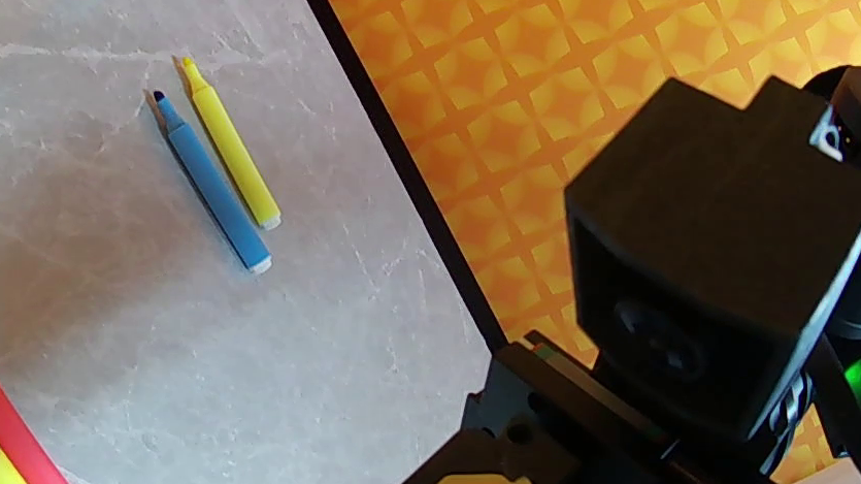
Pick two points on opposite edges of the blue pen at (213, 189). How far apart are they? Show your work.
Real size ≈ 12.7 cm
Edges: (149, 91), (265, 269)
Size in the image = √((265 − 149)² + (269 − 91)²) = 212 px
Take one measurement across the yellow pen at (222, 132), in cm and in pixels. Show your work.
Real size ≈ 12.3 cm
Edges: (182, 58), (274, 227)
Size in the image = √((274 − 182)² + (227 − 58)²) = 192 px
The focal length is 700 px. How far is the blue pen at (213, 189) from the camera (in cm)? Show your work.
Depth = focal length × real size ÷ size in the image = 700 × 12.7 ÷ 212 = 41.9 cm
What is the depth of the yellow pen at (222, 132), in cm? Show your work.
Depth = focal length × real size ÷ size in the image = 700 × 12.3 ÷ 192 = 44.8 cm
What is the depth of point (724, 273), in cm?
8.3
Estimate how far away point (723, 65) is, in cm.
63.8
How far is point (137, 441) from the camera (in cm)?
27.4
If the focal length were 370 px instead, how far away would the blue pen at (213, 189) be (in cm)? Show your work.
Depth = focal length × real size ÷ size in the image = 370 × 12.7 ÷ 212 = 22.2 cm
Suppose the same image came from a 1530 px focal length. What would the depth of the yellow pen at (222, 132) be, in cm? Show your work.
Depth = focal length × real size ÷ size in the image = 1530 × 12.3 ÷ 192 = 98.0 cm
